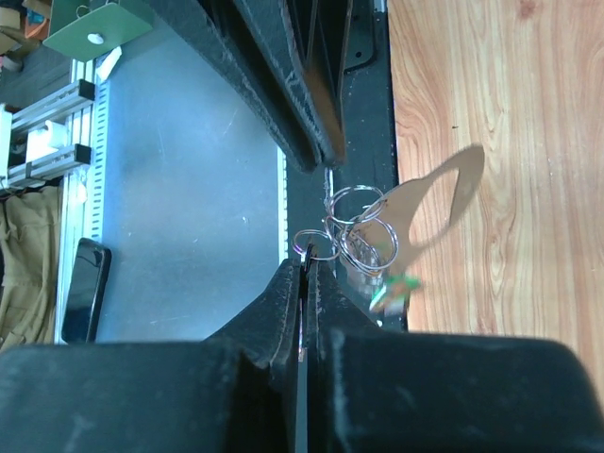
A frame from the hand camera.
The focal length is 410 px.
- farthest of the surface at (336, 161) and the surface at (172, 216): the surface at (172, 216)
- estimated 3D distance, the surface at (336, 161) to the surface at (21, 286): 89.7 cm
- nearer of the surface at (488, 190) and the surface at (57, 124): the surface at (488, 190)
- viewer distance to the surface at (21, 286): 81.9 cm
